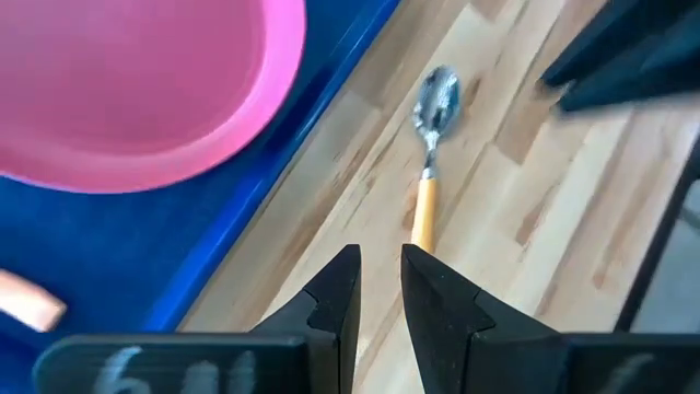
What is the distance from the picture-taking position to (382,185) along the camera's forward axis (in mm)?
306

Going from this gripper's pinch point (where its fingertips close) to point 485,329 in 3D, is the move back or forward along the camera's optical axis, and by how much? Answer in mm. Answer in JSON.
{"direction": "back", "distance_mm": 50}

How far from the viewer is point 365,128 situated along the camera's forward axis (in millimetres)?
305

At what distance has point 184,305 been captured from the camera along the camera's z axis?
0.24 meters

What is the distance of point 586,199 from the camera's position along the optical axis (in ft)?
1.21

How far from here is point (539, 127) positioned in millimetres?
355

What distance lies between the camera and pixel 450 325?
68 millimetres

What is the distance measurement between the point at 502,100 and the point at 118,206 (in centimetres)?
34.2

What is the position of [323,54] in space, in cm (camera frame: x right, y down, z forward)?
(-2.4, -12.2, 29.6)

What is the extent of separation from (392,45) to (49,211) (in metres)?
0.29

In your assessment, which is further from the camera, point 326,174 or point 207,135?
point 326,174

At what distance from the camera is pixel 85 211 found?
243mm

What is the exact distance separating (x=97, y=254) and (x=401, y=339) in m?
0.24

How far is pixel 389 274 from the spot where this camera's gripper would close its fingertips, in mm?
201

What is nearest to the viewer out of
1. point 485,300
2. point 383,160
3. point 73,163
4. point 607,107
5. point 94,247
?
point 485,300

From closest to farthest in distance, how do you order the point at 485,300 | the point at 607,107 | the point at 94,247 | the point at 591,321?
1. the point at 485,300
2. the point at 607,107
3. the point at 94,247
4. the point at 591,321

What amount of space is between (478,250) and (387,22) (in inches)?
8.76

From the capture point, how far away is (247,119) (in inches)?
9.95

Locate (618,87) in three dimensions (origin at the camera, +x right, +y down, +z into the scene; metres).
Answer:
(0.114, -0.049, 0.151)

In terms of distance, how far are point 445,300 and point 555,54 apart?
391 millimetres

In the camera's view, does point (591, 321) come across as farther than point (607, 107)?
Yes

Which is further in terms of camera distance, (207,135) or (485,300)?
(207,135)

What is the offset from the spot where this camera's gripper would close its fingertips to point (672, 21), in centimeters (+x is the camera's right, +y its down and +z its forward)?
(12.9, -9.7, 4.3)

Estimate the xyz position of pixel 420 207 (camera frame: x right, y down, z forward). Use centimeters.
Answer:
(5.9, 0.6, 30.8)

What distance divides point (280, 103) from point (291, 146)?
0.03 m

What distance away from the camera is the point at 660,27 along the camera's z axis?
0.16 metres

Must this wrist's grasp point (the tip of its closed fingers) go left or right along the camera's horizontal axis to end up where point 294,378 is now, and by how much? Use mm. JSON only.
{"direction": "left", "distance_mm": 16}
